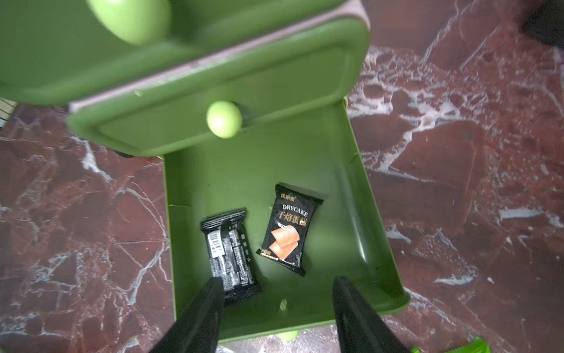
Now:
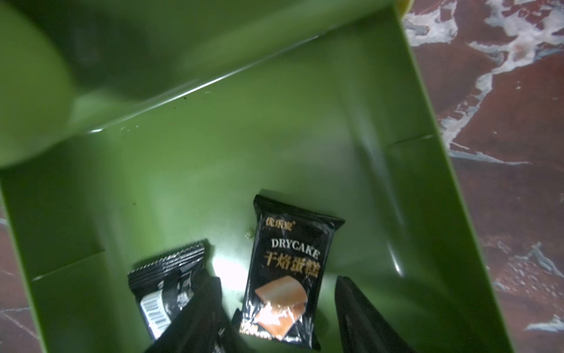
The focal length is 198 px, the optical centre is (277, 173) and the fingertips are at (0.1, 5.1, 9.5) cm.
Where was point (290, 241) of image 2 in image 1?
[293, 207]
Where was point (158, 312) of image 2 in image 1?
[217, 241]
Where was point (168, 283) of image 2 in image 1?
[223, 226]
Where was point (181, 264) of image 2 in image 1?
[231, 217]
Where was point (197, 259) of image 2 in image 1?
[240, 216]
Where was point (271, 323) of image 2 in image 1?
[278, 250]
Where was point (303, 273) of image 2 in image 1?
[298, 224]
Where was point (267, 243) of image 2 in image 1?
[280, 206]
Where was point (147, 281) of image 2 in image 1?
[212, 225]
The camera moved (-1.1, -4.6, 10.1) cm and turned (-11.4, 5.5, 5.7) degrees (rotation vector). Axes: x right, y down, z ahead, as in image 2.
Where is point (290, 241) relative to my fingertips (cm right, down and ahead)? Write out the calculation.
Same point in image 1: (293, 207)
Lens distortion: small
Without the rotation = (293, 207) rotated by (11.4, -5.5, -5.7) degrees = (275, 166)
Shift in y = 166 − 241 = -75 px
Pixels from centre = 166 − 173 = -7 px
Depth = (focal length × move down − pixels from centre × move ahead) ÷ shift = (198 × (-4.6) − (-7) × 10.1) ÷ (-75) = (-910.8 − (-70.7)) ÷ (-75) = -840.1 ÷ (-75) = 11.2 cm
Right of the camera ≈ 0.8 cm
Down from the camera ≈ 3.6 cm
From the fingertips = (right, down, depth) − fingertips = (0.8, 3.6, 11.2) − (0.1, 5.1, 9.5) = (0.7, -1.5, 1.7) cm
Between the fingers? no
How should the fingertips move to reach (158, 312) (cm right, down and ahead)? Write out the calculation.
Same point in image 1: (217, 241)
Lens distortion: small
Without the rotation = (217, 241) rotated by (11.4, -5.5, -5.7) degrees = (204, 207)
Shift in y = 207 − 312 = -105 px
Pixels from centre = 207 − 173 = 34 px
Depth = (focal length × move down − pixels from centre × move ahead) ÷ shift = (198 × (-4.6) − 34 × 10.1) ÷ (-105) = (-910.8 − 343.4) ÷ (-105) = -1254.2 ÷ (-105) = 11.9 cm
Right of the camera ≈ -7.1 cm
Down from the camera ≈ 7.8 cm
From the fingertips = (right, down, depth) − fingertips = (-7.1, 7.8, 11.9) − (0.1, 5.1, 9.5) = (-7.2, 2.7, 2.4) cm
Between the fingers? no
